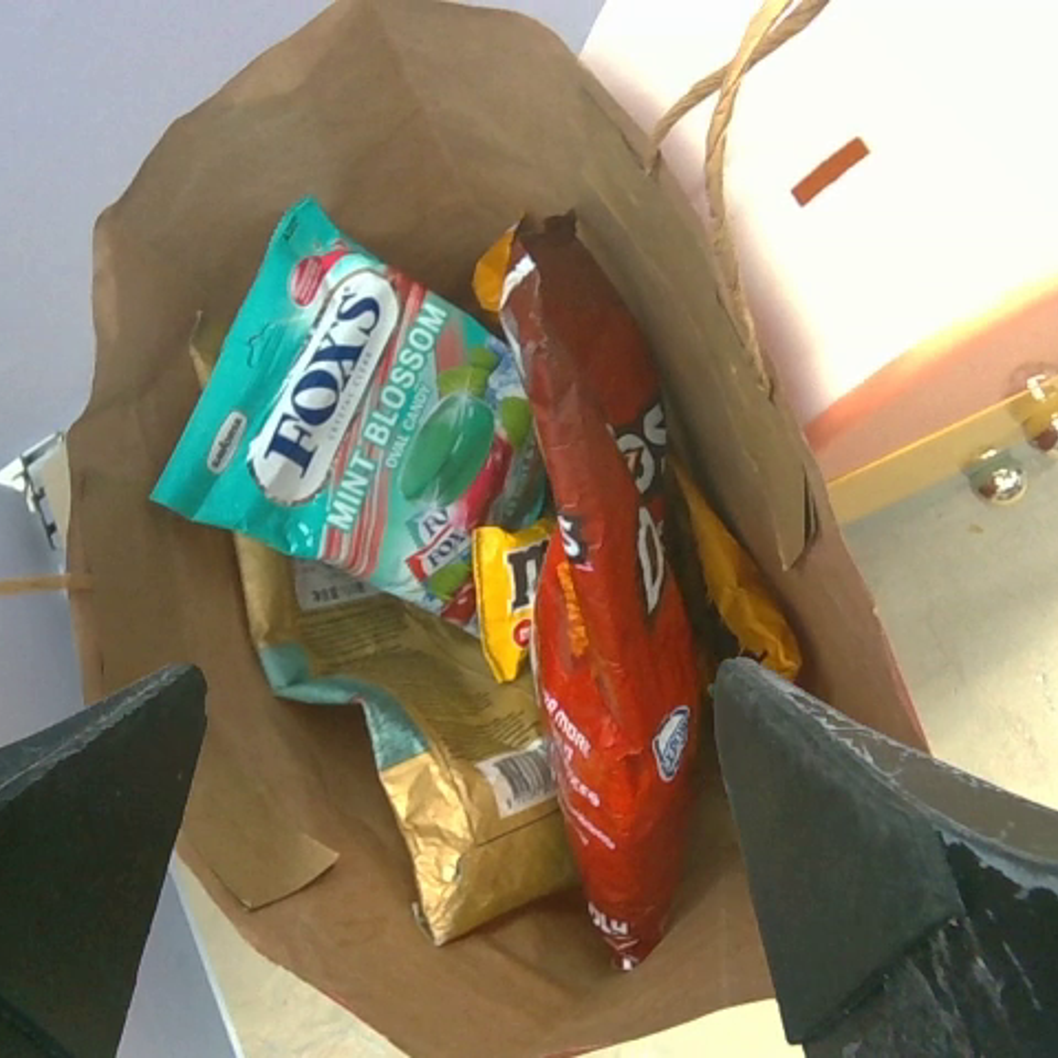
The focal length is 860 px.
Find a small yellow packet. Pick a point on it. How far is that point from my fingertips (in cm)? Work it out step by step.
Where the fingertips would meet: pixel (457, 681), depth ≈ 14.8 cm
Small yellow packet: pixel (503, 583), depth ≈ 36.6 cm
Forward = object depth − fingertip depth = 36.6 − 14.8 = 21.8 cm
Right of the fingertips ≈ 0.8 cm
Down from the fingertips ≈ -0.5 cm
Straight-line distance = √(forward² + right² + down²) = √(21.8² + 0.8² + (-0.5)²) = 21.8 cm
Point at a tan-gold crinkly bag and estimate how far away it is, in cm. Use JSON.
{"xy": [441, 772], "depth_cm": 29.0}
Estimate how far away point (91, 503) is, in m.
0.279
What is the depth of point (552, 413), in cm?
19.5
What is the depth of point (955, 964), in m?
0.072
